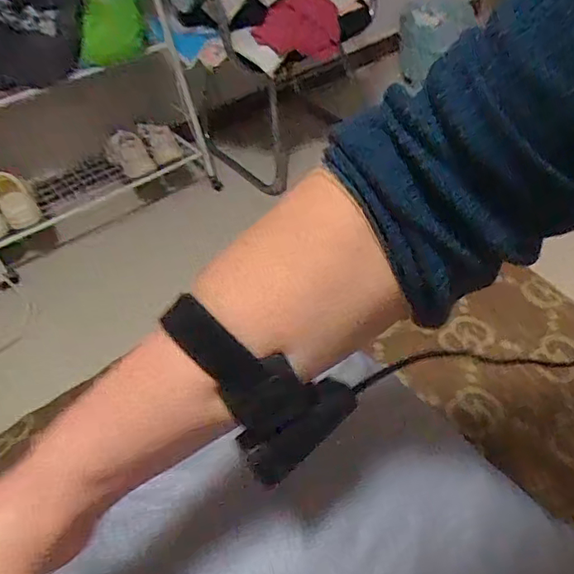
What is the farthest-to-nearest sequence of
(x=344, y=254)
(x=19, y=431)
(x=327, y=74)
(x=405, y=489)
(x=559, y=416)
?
1. (x=327, y=74)
2. (x=19, y=431)
3. (x=559, y=416)
4. (x=405, y=489)
5. (x=344, y=254)

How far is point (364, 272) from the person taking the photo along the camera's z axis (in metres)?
0.24

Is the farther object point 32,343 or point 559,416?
point 32,343

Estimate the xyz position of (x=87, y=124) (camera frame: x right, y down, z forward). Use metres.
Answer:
(-0.567, -0.462, 1.650)

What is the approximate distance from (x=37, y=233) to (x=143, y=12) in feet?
2.19

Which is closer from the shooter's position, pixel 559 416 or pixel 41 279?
pixel 559 416

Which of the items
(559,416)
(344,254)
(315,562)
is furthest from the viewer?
(559,416)

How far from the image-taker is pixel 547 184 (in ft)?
0.65

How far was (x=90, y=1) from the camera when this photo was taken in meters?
1.41

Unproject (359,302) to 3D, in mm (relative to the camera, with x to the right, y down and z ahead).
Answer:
(34, 7, 243)

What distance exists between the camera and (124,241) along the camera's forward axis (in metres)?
1.83

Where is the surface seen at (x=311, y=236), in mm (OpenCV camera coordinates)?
(12, -22, 238)

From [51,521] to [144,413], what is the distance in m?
0.06

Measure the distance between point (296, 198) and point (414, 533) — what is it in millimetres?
301

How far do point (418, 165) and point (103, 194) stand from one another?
1.61 metres

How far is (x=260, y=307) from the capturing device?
0.24 metres

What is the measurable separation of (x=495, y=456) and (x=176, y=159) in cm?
148.2

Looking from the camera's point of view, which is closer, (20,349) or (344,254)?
(344,254)

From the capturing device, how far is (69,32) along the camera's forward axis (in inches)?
57.37

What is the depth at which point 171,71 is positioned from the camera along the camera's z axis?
1587 millimetres

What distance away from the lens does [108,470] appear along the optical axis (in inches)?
9.24

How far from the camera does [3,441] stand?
25.26 inches

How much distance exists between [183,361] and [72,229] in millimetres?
1574
